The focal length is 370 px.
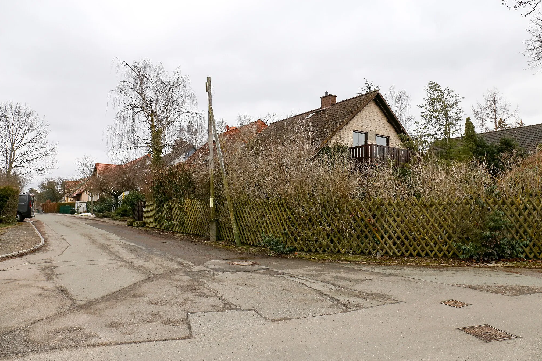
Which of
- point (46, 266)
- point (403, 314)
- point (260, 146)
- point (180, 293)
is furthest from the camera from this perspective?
point (260, 146)

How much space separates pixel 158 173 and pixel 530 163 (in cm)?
1656

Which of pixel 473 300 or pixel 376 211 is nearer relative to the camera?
pixel 473 300

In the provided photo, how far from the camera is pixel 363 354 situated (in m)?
3.88

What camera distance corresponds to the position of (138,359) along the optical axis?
3.77 m

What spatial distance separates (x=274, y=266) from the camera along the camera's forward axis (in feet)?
31.4

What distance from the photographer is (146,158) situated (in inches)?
1221

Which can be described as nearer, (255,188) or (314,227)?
(314,227)

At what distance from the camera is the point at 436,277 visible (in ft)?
25.4

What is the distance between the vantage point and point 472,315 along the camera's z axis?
512 centimetres

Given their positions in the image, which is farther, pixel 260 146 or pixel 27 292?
pixel 260 146

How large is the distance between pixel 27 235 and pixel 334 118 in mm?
16381

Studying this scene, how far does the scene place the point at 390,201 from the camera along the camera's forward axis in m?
10.2

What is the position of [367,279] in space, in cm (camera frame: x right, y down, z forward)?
(203, 207, 766)

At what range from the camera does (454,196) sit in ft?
32.7

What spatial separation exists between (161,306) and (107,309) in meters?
0.80

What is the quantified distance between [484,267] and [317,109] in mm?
17182

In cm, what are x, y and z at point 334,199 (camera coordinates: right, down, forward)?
(183, 56, 1065)

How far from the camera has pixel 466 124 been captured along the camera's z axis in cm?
1994

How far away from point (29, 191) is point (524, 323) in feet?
226

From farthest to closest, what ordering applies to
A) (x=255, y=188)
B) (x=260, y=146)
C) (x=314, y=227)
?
(x=260, y=146) → (x=255, y=188) → (x=314, y=227)

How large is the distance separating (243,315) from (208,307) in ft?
2.38

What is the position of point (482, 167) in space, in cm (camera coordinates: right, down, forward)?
(601, -38, 1041)
